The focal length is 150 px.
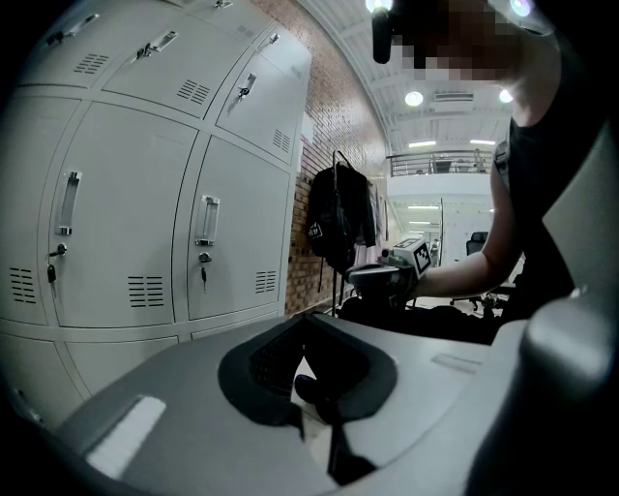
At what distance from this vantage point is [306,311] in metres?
1.38
